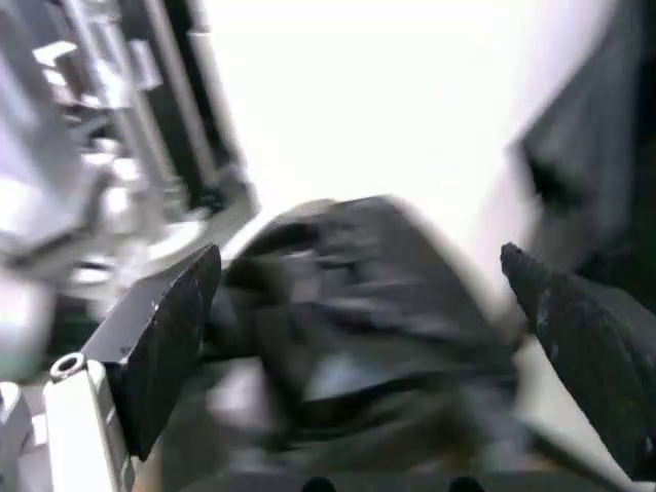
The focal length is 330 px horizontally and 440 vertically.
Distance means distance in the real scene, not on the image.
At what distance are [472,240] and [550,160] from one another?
0.526ft

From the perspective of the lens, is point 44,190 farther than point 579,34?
Yes

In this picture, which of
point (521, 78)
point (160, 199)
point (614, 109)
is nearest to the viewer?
point (614, 109)

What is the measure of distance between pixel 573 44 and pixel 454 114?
0.12 m

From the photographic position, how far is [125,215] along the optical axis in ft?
4.67

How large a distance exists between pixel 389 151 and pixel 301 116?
205 mm

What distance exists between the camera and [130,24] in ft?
3.27

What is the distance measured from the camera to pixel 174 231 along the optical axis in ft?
4.18

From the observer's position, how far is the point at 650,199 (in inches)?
9.47

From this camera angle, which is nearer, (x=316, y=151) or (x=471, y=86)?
(x=471, y=86)

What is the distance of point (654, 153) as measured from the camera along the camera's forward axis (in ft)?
0.79

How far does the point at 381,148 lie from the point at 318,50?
6.19 inches

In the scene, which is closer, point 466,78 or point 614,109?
point 614,109

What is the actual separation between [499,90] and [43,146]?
1.76 m

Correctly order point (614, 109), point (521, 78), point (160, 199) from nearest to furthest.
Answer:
point (614, 109), point (521, 78), point (160, 199)

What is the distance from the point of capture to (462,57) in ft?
1.17

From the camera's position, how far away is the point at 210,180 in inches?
50.97

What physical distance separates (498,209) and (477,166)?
0.04 m

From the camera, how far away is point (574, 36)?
0.28 m

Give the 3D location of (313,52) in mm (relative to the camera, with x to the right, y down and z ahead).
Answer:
(-24, -230, 527)

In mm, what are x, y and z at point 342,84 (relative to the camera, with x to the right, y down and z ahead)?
(22, -183, 503)

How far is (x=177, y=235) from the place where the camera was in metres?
1.26

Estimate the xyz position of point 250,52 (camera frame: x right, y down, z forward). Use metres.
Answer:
(-0.156, -0.291, 0.666)
